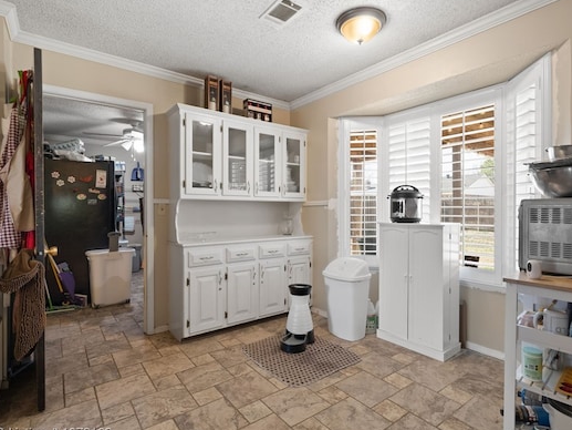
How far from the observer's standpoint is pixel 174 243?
128 inches

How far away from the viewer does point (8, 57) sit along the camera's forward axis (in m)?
2.47

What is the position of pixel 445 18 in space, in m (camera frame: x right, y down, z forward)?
(1.19, -1.47, 2.34)

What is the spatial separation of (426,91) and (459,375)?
2389mm

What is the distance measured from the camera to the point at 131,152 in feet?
23.1

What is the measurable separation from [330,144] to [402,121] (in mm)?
826

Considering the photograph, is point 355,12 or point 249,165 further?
point 249,165

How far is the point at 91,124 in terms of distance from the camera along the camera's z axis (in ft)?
17.4

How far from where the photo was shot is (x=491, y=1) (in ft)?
7.05

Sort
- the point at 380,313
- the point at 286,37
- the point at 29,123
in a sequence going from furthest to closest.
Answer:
the point at 380,313 → the point at 286,37 → the point at 29,123

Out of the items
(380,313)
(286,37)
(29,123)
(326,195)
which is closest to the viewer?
(29,123)

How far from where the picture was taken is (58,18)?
7.91ft

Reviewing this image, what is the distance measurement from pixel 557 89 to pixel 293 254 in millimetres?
2756

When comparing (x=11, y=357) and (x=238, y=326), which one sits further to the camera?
(x=238, y=326)

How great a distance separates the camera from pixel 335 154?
148 inches

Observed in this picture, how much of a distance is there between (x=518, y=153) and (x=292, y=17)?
2046mm

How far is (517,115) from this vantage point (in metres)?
2.49

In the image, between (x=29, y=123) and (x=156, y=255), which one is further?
(x=156, y=255)

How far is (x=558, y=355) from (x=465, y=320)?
1.20 metres

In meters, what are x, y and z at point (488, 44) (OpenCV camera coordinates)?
(1.53, -1.28, 2.36)

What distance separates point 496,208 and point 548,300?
1.02 m

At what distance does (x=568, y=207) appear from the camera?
157cm

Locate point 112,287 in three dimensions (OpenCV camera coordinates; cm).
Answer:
(-233, 97, 438)
